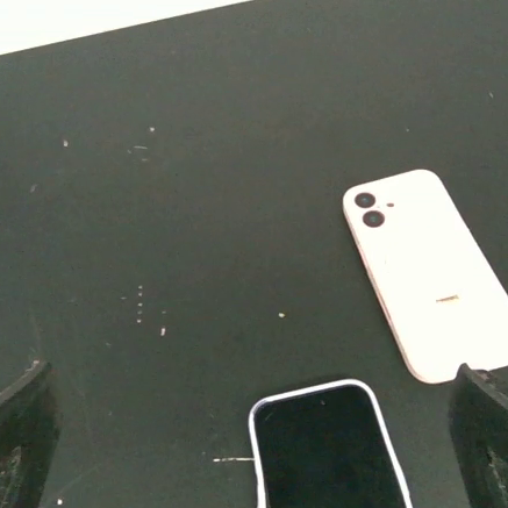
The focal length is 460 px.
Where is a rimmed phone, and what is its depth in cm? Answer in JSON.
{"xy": [330, 452], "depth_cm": 25.2}
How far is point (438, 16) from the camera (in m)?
0.469
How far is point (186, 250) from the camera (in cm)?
35.0
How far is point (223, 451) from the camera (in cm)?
26.8
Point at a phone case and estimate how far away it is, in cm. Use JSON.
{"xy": [435, 273], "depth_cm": 30.3}
